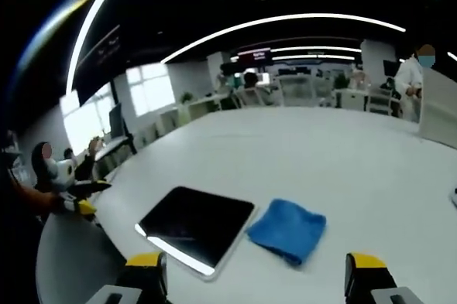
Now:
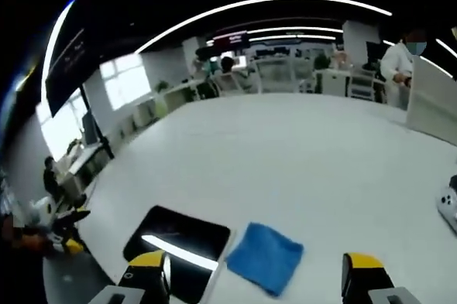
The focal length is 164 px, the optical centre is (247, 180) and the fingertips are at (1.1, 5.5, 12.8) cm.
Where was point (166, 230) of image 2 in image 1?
[186, 207]
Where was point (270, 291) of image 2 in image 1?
[293, 258]
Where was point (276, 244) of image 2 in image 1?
[299, 216]
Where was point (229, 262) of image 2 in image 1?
[250, 233]
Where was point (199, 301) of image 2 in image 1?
[213, 270]
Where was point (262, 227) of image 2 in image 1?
[285, 202]
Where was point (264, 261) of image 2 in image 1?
[287, 231]
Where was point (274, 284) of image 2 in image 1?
[297, 252]
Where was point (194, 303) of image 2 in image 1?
[207, 273]
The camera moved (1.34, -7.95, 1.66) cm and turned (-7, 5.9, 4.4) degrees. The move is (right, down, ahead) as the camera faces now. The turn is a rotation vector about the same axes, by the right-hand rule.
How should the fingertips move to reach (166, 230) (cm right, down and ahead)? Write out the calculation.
Match in image 1: (186, 207)
Lens distortion: too large to triangulate
Estimated depth ~ 30.3 cm
Right of the camera ~ -17.1 cm
Down from the camera ~ 10.4 cm
From the fingertips = (right, down, depth) - fingertips = (-17.1, 10.4, 30.3) - (1.1, 5.5, 12.8) = (-18.2, 4.9, 17.5) cm
Is that point where the fingertips would close? no
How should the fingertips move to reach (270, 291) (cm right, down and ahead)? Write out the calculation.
Match in image 1: (293, 258)
Lens distortion: too large to triangulate
Estimated depth ~ 18.4 cm
Right of the camera ~ 3.1 cm
Down from the camera ~ 15.0 cm
From the fingertips = (right, down, depth) - fingertips = (3.1, 15.0, 18.4) - (1.1, 5.5, 12.8) = (2.0, 9.5, 5.6) cm
Is that point where the fingertips would close? no
